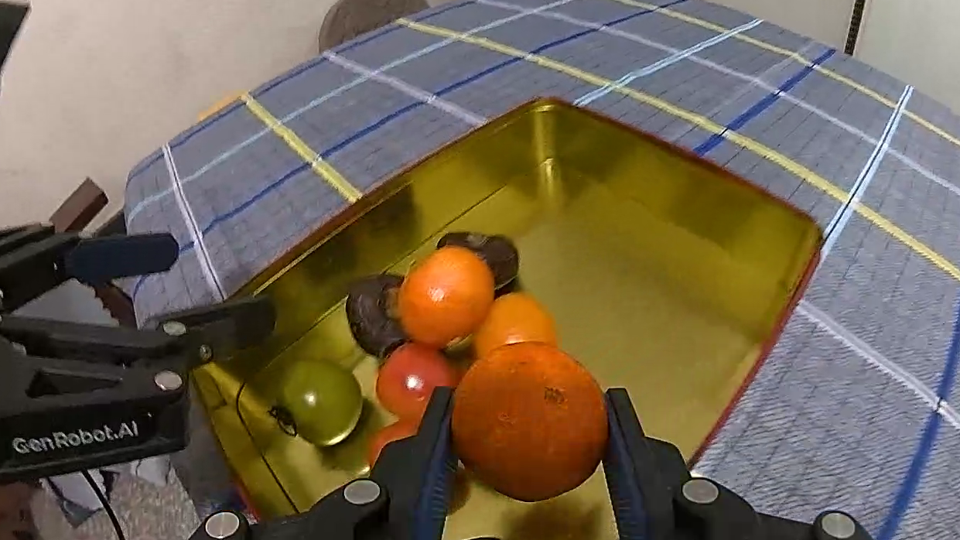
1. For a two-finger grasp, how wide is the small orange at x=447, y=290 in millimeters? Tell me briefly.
The small orange at x=447, y=290 measures 40 mm across.
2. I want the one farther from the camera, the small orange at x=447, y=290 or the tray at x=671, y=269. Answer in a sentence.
In terms of distance to the camera, between the small orange at x=447, y=290 and the tray at x=671, y=269 the larger belongs to the tray.
